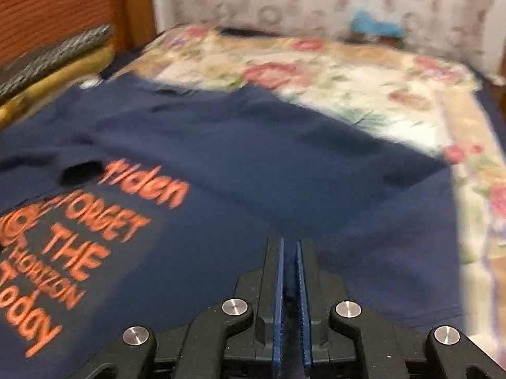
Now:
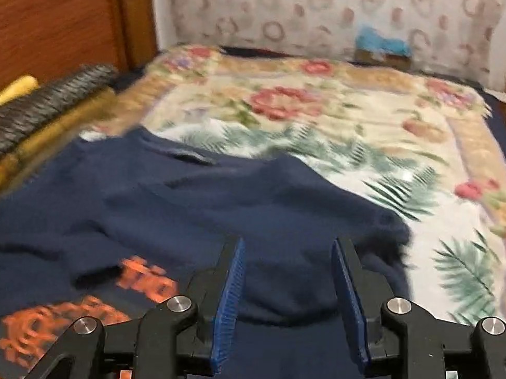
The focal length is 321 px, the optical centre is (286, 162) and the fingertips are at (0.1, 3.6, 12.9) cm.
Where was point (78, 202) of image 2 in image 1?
[72, 125]
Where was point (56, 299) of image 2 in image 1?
[45, 196]
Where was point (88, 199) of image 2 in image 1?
[82, 123]
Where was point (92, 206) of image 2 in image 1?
[84, 126]
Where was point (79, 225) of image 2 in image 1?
[71, 139]
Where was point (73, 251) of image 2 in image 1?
[64, 155]
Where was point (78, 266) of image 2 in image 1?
[66, 164]
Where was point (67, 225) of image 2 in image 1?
[61, 139]
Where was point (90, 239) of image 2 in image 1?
[80, 147]
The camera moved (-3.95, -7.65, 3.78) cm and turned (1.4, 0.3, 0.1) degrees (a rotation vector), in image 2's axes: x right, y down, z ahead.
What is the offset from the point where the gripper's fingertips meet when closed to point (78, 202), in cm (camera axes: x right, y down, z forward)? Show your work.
Same point in image 1: (72, 125)
Lens distortion: too large to triangulate
Depth ≈ 27.9 cm
Right of the camera ≈ -21.6 cm
Down from the camera ≈ 4.2 cm
From the fingertips = (right, down, depth) - fingertips = (-21.6, 4.2, 27.9) - (0.1, 3.6, 12.9) = (-21.7, 0.6, 15.0) cm
Would the fingertips close on that exact spot? no
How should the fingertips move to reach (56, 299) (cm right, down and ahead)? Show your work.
Same point in image 1: (45, 196)
Lens distortion: too large to triangulate
Depth ≈ 20.1 cm
Right of the camera ≈ -19.6 cm
Down from the camera ≈ 11.7 cm
From the fingertips = (right, down, depth) - fingertips = (-19.6, 11.7, 20.1) - (0.1, 3.6, 12.9) = (-19.7, 8.1, 7.2) cm
Would the fingertips close on that exact spot? no
